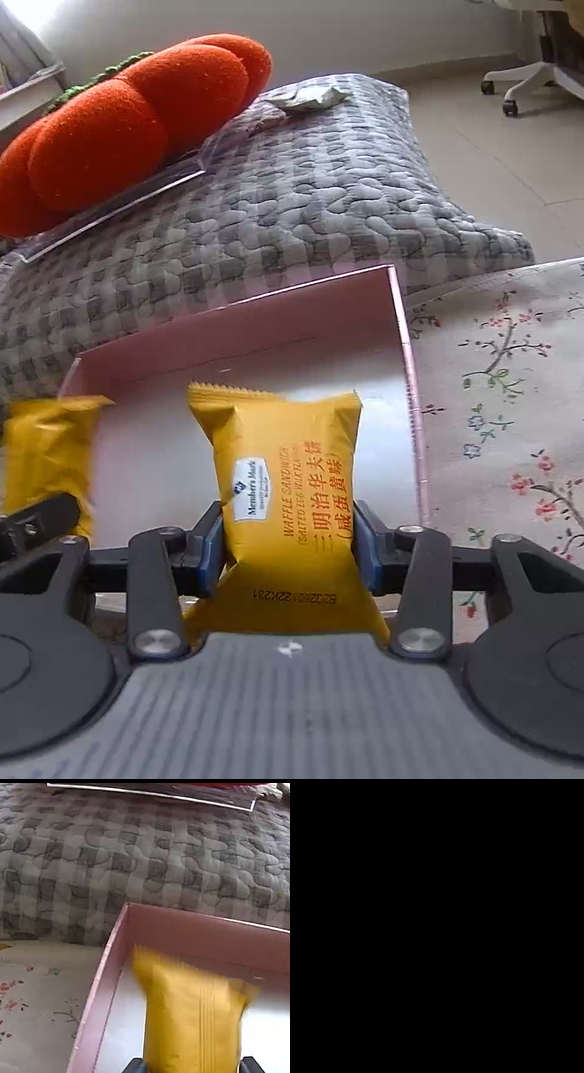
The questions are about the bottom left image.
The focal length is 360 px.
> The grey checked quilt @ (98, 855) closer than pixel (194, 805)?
yes
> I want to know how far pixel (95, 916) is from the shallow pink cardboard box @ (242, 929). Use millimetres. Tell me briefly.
As the crow flies, pixel (95, 916) to the shallow pink cardboard box @ (242, 929) is 121 millimetres.
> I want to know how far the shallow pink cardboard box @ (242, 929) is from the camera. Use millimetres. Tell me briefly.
In this image, the depth of the shallow pink cardboard box @ (242, 929) is roughly 278 millimetres.
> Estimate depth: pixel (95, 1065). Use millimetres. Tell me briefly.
From the viewpoint of this photo, pixel (95, 1065) is 216 millimetres away.
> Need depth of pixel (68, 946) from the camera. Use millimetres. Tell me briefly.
Pixel (68, 946) appears at a camera distance of 303 millimetres.
